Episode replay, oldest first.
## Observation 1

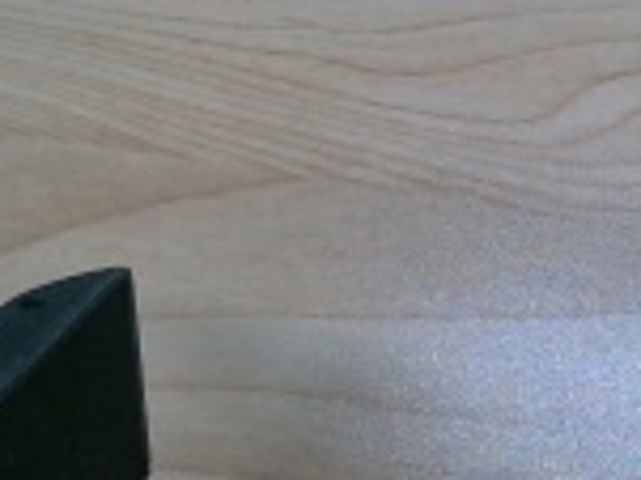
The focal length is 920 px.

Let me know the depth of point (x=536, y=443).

I'd say 3.2 inches.

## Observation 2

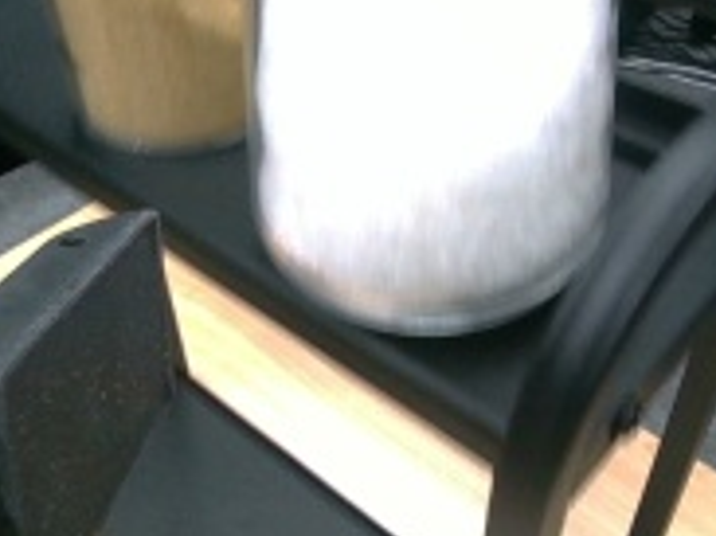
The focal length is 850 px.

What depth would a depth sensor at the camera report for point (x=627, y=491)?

Roughly 17.9 inches from the viewpoint.

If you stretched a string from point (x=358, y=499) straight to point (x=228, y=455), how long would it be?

~2.9 inches

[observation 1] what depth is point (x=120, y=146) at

4.4 inches.

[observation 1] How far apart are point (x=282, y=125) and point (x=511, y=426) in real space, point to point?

It comes to 1.8 inches.

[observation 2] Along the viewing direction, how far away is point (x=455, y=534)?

Maybe 17.2 inches.

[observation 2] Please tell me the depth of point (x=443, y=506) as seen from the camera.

Roughly 17.7 inches.

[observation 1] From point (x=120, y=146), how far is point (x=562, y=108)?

Best guess: 2.0 inches.

